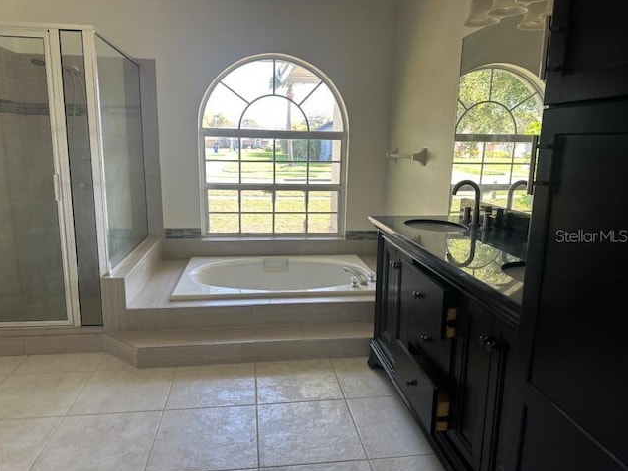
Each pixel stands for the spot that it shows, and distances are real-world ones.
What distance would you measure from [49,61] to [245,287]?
6.73 ft

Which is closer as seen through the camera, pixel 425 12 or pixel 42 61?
pixel 42 61

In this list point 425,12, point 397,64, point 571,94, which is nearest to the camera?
point 571,94

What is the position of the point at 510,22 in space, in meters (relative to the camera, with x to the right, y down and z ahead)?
(0.95, -1.03, 2.06)

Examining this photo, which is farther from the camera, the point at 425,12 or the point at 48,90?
the point at 425,12

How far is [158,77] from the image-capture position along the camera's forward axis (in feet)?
11.2

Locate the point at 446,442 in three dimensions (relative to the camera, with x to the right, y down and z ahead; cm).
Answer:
(50, 78, 161)

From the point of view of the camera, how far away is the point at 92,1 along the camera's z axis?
3184mm

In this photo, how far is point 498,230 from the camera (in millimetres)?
2149

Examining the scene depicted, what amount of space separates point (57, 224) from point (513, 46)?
8.98 ft

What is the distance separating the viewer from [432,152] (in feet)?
9.50

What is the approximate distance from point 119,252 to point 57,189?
614 millimetres

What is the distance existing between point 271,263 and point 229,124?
125cm

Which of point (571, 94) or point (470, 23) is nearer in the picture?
point (571, 94)

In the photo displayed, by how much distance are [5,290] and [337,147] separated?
2714 mm

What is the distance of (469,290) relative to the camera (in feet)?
4.63

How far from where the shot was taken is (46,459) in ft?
5.71

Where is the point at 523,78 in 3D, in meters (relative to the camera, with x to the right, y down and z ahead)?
(0.98, -0.74, 2.00)

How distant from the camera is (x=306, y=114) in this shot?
3723mm

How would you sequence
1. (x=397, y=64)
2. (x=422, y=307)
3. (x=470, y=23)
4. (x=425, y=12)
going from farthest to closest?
(x=397, y=64) > (x=425, y=12) > (x=470, y=23) > (x=422, y=307)

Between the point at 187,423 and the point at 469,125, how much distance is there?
217 cm

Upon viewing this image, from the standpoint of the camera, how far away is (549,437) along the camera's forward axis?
1022 mm

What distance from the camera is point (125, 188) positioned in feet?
10.4
